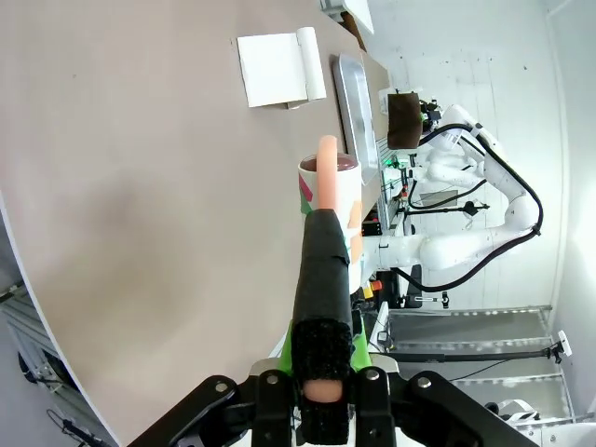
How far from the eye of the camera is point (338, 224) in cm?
16.3

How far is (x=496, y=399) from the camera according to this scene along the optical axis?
2.616 meters

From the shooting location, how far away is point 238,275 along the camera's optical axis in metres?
0.402

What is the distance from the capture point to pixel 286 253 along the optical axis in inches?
20.50

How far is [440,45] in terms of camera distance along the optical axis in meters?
3.121

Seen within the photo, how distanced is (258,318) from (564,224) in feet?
13.335

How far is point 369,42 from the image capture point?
347.0 cm

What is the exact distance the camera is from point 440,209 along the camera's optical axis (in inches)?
99.40

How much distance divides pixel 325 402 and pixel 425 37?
402.0 cm

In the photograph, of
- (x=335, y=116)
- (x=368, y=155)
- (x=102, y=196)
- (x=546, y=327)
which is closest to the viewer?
(x=102, y=196)

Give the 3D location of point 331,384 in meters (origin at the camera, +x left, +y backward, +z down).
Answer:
(-0.011, -0.102, 0.051)

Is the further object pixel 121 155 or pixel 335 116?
pixel 335 116

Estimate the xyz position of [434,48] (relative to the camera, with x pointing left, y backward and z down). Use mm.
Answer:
(-1504, -3171, -1988)

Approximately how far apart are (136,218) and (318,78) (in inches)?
12.23

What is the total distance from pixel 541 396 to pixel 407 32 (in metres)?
4.147

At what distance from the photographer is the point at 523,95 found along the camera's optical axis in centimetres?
287.2

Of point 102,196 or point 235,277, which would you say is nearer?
point 102,196
